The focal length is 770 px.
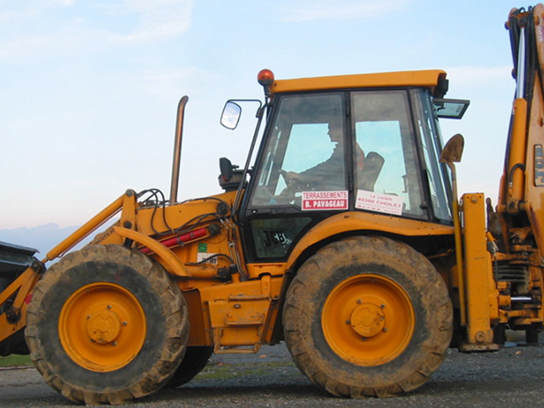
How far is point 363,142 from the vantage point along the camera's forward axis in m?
6.96

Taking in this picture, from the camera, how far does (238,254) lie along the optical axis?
23.6 feet

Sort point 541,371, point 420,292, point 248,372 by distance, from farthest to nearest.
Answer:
point 248,372 → point 541,371 → point 420,292

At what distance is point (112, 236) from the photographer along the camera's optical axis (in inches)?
296

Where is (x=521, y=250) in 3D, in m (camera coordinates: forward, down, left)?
(6.83, 0.41, -2.19)

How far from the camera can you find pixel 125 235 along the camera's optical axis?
7113 millimetres

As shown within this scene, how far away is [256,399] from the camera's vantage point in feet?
21.9

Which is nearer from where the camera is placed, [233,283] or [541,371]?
[233,283]

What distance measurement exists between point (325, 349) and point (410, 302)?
32.0 inches

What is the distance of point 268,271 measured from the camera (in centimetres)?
701

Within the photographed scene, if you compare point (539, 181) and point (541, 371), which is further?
point (541, 371)

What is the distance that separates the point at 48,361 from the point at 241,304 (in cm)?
180

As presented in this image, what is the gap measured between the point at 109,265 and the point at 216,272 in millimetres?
1006

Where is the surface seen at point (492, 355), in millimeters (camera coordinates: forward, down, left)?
(13088, 2554, -3718)

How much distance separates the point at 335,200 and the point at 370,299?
3.05 ft

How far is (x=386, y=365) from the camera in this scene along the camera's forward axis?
6.37 metres

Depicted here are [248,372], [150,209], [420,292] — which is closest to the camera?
[420,292]

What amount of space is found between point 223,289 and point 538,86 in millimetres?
3694

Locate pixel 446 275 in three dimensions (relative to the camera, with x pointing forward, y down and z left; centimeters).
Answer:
(701, 65, -158)

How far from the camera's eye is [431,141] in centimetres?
710

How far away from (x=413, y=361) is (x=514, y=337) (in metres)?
7.41

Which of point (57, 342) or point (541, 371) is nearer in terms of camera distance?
point (57, 342)

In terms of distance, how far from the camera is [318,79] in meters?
7.11
